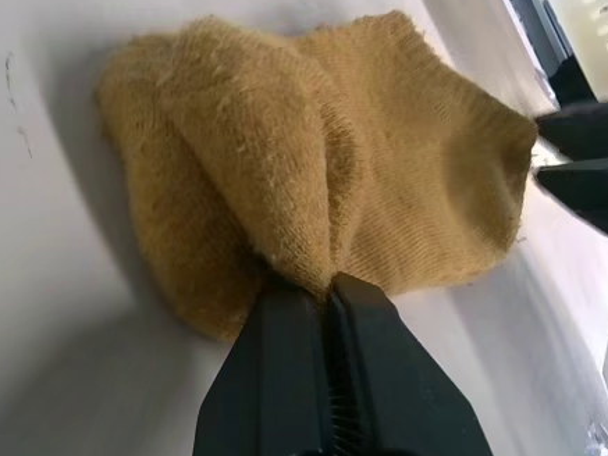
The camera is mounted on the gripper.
- Is the surface at [580, 114] in front of the surface at [78, 237], as seen from the camera?
- no
- Which one is more distant from the lens: the surface at [445, 31] or the surface at [77, 107]?
- the surface at [445, 31]
- what is distance between the surface at [445, 31] and the surface at [117, 57]
- around 0.273 metres
